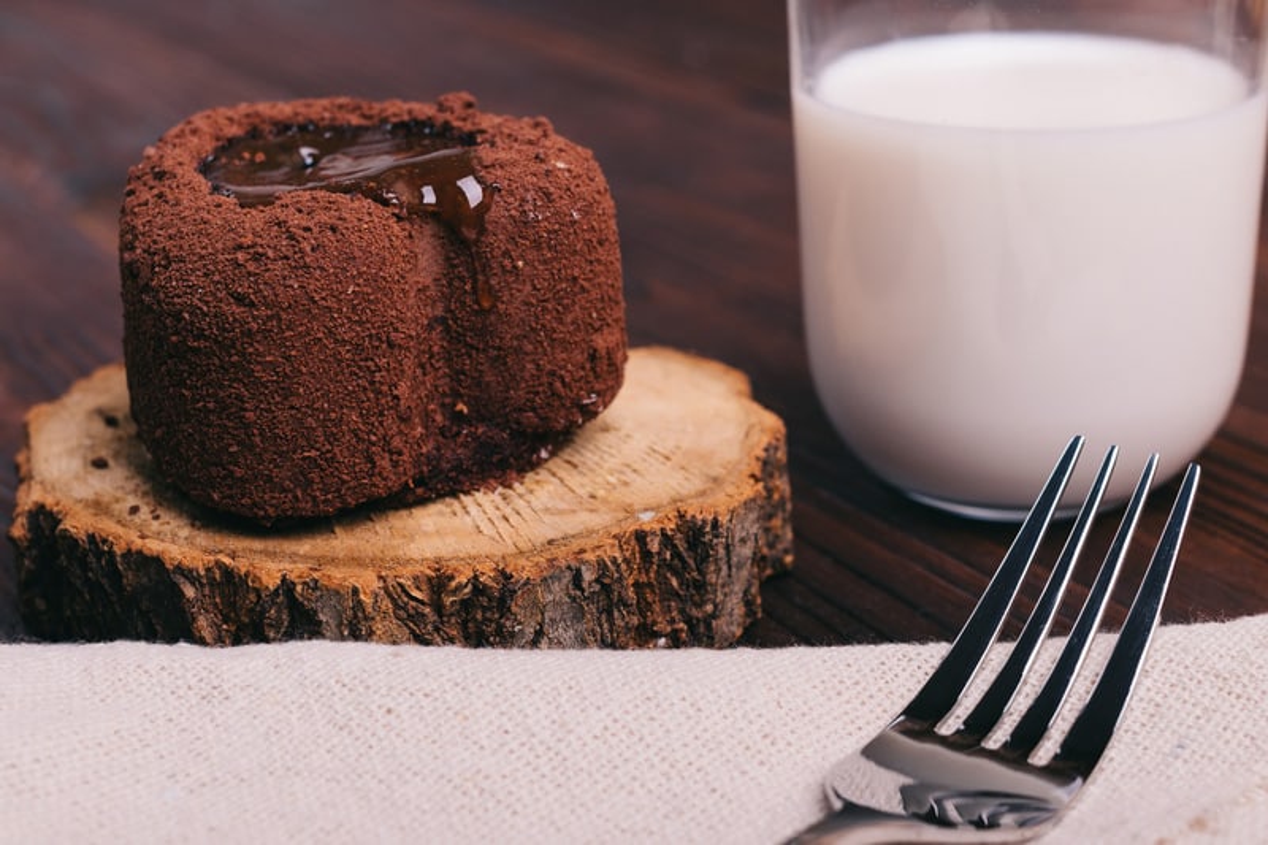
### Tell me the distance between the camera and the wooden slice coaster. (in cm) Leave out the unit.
34.4

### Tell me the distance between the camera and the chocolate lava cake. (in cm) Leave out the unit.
33.8

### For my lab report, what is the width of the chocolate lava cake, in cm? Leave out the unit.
7.0

